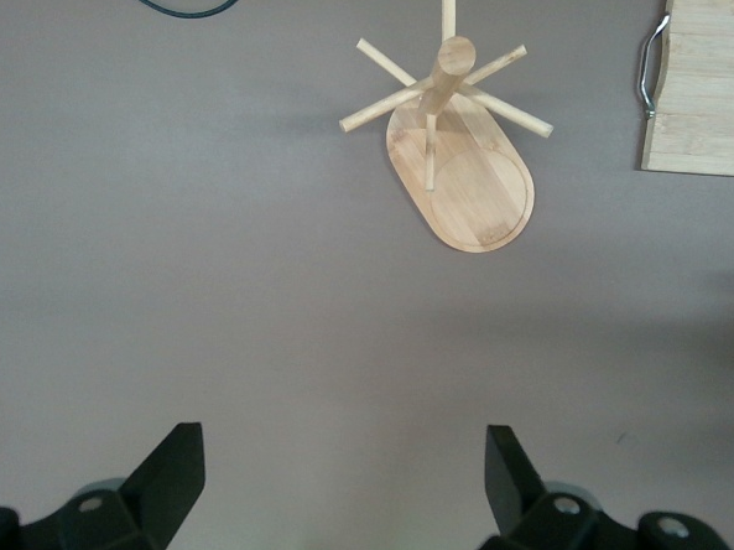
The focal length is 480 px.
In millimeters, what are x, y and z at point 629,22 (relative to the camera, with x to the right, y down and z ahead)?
(311, -299, 557)

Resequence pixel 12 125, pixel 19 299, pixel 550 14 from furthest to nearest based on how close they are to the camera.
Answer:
pixel 19 299 > pixel 12 125 > pixel 550 14

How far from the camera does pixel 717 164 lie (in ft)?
1.861

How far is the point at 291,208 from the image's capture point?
0.615 m

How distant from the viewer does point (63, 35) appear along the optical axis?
0.590 metres

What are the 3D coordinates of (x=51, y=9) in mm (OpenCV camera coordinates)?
(-386, -325, 586)

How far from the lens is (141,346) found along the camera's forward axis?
2.155 ft

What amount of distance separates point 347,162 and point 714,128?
17.43 inches

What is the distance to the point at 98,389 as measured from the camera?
0.671 m

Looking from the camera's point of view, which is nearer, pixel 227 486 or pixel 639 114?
pixel 639 114

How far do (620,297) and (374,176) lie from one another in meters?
0.355

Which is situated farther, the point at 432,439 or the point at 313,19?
the point at 432,439

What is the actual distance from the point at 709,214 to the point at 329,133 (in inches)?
19.23

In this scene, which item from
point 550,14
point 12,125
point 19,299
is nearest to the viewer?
point 550,14

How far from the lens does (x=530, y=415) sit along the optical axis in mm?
649

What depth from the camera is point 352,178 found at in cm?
60.5

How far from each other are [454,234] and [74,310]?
1.701ft

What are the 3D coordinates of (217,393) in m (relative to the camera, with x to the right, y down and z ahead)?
(-0.206, 0.163, 0.664)

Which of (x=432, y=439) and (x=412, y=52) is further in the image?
(x=432, y=439)

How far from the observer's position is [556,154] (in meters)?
0.588

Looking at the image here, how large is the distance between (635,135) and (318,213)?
15.91 inches

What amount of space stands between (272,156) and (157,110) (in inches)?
6.10

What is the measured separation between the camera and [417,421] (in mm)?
658
